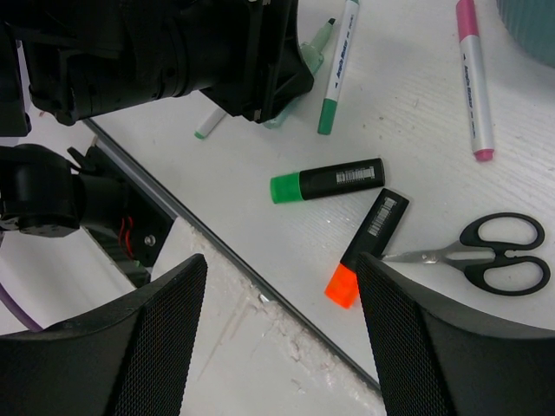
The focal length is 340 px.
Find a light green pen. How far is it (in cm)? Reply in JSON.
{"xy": [310, 51], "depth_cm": 31.4}
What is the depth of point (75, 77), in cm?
16.3
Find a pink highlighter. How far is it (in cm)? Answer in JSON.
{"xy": [469, 36], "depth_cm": 24.9}
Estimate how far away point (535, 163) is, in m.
0.234
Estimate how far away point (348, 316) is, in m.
0.298
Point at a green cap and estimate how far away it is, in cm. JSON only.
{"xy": [284, 186], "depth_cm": 31.5}
